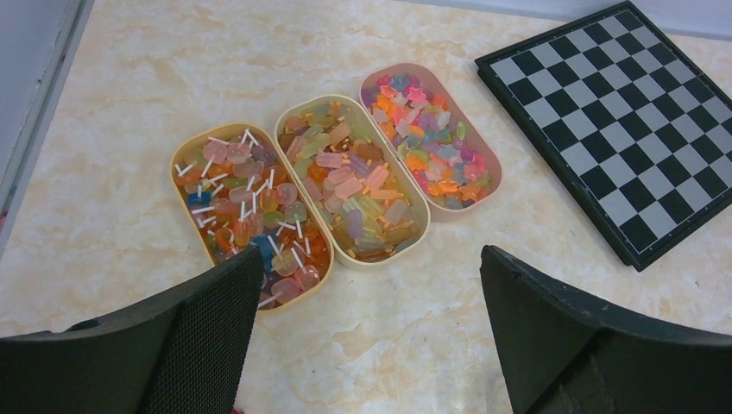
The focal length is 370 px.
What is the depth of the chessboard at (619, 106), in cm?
47.8
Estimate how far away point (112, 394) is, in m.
0.06
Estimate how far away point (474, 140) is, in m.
0.42
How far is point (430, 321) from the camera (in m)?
0.37
